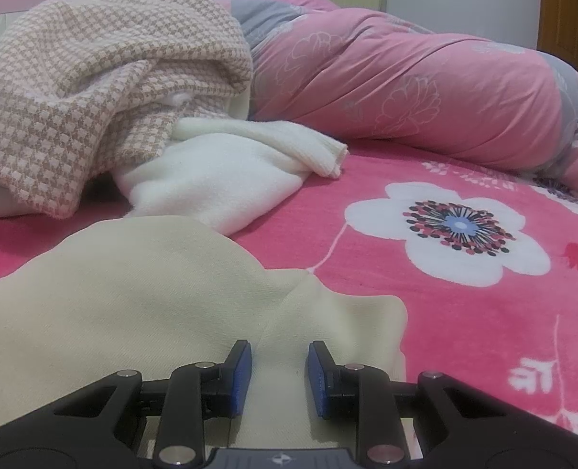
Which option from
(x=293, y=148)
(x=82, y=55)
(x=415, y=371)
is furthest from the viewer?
(x=293, y=148)

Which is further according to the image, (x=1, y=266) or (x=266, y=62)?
(x=266, y=62)

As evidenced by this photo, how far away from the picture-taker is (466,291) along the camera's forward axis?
0.861 feet

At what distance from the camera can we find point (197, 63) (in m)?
0.398

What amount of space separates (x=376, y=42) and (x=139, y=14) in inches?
13.63

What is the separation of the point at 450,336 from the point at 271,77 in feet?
1.472

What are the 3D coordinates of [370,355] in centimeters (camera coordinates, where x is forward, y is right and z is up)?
(12.6, 3.1, -4.4)

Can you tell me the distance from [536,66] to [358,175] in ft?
1.407

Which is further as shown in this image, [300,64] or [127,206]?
[300,64]

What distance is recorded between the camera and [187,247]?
0.152 metres

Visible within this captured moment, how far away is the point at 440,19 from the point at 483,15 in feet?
0.965

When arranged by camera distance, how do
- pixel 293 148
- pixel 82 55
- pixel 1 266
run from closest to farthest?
pixel 1 266
pixel 82 55
pixel 293 148

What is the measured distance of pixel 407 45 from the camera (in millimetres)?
491

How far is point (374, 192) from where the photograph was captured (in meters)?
0.431

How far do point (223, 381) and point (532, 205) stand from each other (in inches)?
21.62

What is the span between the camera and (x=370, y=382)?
0.279 feet

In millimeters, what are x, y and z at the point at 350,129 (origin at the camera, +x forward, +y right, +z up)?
(560, 99, 171)

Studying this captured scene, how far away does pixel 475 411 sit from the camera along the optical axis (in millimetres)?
67

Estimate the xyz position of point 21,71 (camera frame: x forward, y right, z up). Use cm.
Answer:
(24.4, -24.9, 16.2)

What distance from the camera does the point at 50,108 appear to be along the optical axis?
23.8 cm

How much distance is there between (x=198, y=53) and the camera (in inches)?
14.73

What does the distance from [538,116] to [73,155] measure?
0.672m

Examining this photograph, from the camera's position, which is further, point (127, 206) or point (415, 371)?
point (127, 206)
